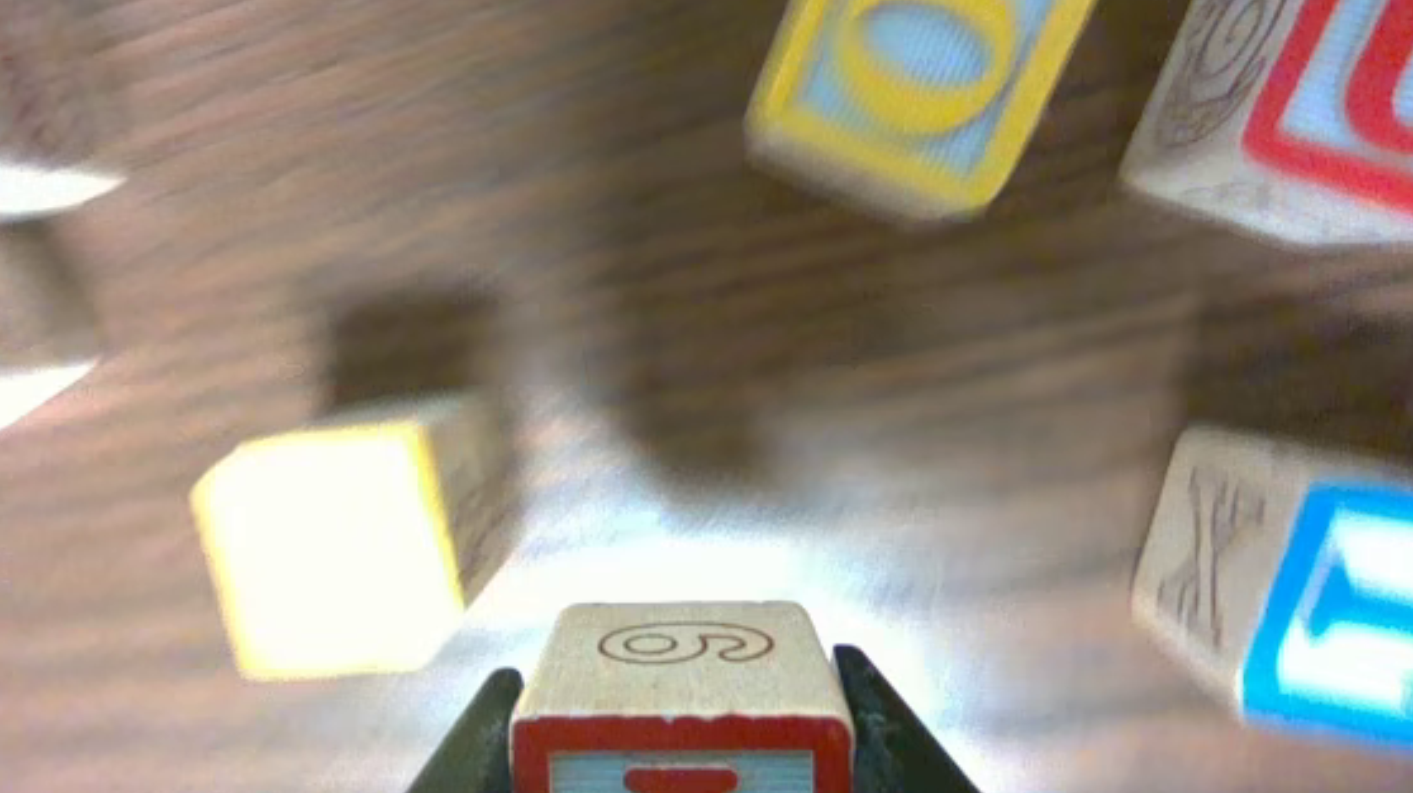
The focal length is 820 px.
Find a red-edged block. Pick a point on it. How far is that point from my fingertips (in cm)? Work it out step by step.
Where the fingertips would meet: at (651, 734), depth ~ 9.5 cm
Red-edged block: at (679, 735), depth ~ 7.3 cm
Forward = object depth - fingertip depth = 7.3 - 9.5 = -2.2 cm
Right of the fingertips ~ 0.3 cm
Down from the fingertips ~ -0.8 cm
Straight-line distance = sqrt(forward**2 + right**2 + down**2) = sqrt((-2.2)**2 + 0.3**2 + (-0.8)**2) = 2.4 cm
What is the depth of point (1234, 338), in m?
0.12
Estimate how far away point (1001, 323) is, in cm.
12.6
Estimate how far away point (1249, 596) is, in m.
0.10
